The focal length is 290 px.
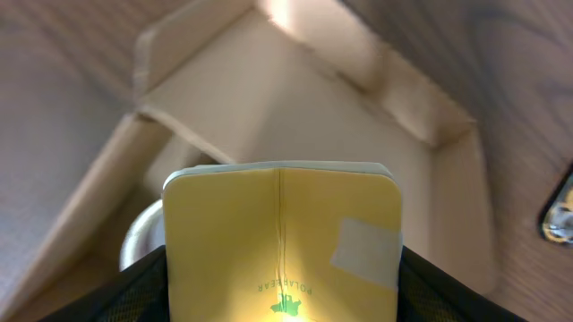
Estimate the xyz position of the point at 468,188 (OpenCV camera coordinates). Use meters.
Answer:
(0.128, 0.020, 0.200)

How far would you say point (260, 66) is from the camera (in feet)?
0.631

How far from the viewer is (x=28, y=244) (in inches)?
8.99

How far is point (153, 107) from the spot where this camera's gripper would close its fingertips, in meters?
0.097

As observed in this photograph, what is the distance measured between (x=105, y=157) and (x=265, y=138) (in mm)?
80

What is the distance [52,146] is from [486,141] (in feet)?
1.244

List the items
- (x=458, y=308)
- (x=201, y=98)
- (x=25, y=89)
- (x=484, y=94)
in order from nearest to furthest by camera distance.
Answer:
(x=458, y=308)
(x=201, y=98)
(x=25, y=89)
(x=484, y=94)

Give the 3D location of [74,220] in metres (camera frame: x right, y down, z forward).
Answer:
(-0.104, 0.030, 0.144)

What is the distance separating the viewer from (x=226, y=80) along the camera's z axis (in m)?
0.171

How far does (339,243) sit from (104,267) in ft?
0.734

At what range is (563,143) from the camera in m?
0.292

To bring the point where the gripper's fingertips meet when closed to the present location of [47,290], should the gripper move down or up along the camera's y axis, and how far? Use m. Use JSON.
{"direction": "down", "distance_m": 0.045}

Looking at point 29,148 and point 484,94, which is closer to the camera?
point 29,148

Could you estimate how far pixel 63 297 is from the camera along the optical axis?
181 mm

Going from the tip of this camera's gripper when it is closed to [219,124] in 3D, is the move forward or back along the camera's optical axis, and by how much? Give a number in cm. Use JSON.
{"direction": "forward", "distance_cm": 5.8}

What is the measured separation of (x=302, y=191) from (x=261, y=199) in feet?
0.038

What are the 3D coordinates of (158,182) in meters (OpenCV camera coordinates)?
(-0.102, 0.019, 0.237)

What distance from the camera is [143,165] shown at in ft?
0.719

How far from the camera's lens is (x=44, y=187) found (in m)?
0.225

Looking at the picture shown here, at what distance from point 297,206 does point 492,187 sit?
0.946 ft

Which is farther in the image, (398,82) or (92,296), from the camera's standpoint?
(398,82)

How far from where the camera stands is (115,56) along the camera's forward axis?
22.2 centimetres

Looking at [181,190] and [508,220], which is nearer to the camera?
[181,190]

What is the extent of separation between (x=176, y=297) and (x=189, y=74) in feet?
0.382

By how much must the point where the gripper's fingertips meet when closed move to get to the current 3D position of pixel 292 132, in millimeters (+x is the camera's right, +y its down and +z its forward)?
(5, -51, 83)

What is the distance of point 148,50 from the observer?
11.9 cm

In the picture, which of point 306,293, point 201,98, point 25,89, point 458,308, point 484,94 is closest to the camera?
point 458,308
